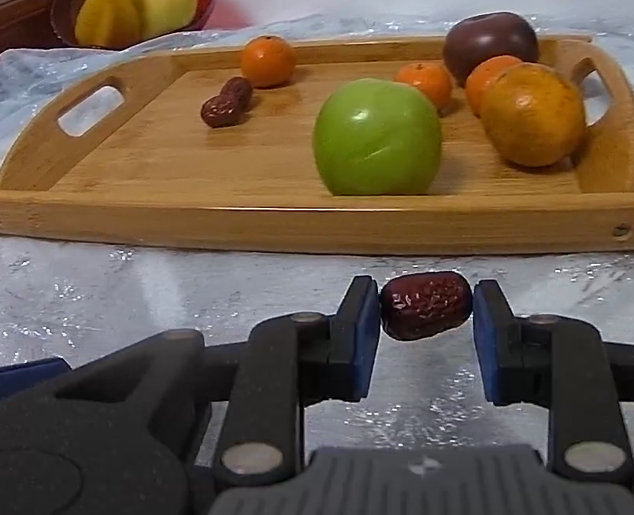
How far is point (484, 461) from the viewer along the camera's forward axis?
0.06m

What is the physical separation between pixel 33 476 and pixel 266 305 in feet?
0.61

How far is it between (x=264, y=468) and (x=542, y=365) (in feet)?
0.18

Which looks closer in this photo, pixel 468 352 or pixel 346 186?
pixel 468 352

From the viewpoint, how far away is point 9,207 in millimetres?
295

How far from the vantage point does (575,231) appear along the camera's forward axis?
0.22 metres

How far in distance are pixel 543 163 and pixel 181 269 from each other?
0.18m

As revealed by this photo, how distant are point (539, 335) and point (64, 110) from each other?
14.66 inches

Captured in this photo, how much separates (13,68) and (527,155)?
53.6cm

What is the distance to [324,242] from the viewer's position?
10.03 inches

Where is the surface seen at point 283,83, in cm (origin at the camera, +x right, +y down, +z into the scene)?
(-2.7, -12.8, 42.6)

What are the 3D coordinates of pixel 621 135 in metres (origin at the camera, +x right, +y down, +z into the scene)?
(0.142, -0.055, 0.244)

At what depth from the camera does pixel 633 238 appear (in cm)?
21.7

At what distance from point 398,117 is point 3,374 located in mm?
182

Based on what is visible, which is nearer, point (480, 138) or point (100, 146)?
point (480, 138)

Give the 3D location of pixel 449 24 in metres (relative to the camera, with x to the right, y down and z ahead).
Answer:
(0.136, -0.244, 0.572)

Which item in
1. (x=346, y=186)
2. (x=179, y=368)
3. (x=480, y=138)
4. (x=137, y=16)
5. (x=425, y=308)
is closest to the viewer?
(x=179, y=368)

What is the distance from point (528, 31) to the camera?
34.5cm

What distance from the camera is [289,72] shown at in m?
0.42

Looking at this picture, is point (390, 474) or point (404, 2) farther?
point (404, 2)

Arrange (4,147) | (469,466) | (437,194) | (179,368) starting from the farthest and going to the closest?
(4,147) → (437,194) → (179,368) → (469,466)

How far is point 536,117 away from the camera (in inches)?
9.79

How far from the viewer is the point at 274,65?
41.2 centimetres
